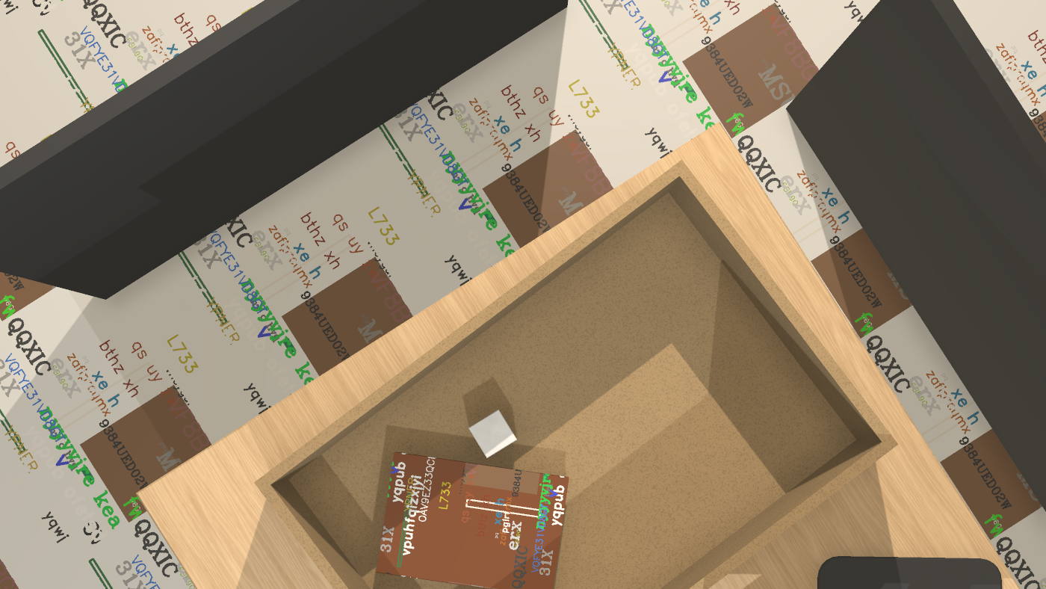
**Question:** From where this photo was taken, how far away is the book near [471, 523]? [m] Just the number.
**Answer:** 3.02

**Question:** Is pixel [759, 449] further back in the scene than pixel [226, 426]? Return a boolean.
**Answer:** false

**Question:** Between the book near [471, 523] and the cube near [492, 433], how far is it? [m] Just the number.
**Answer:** 0.11

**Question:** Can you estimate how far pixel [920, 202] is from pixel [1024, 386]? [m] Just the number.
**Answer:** 0.31

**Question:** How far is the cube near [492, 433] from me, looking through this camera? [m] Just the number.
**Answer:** 3.02

